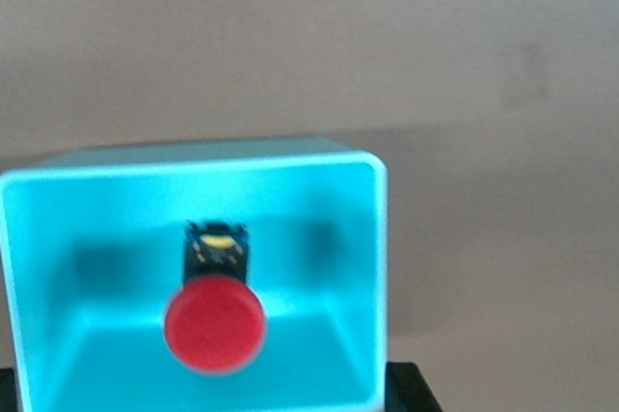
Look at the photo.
The along-axis distance from the fingertips to the red button near <215, 327> works out to 6.3 centimeters.
